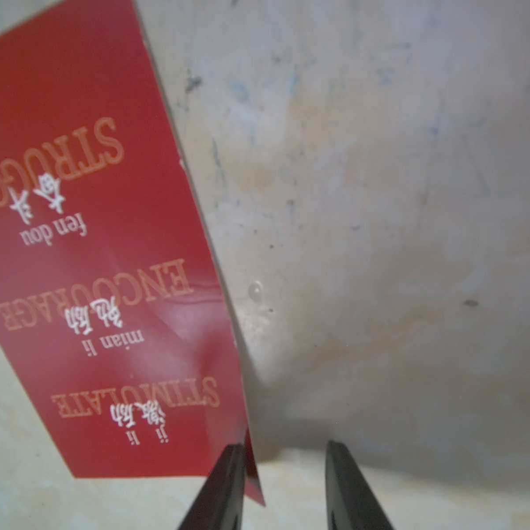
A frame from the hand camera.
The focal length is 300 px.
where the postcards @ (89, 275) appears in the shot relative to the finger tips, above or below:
Above.
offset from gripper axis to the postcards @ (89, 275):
0.062m to the left, then 0.048m up.
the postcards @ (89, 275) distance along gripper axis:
0.019m.
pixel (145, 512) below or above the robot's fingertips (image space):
Below.
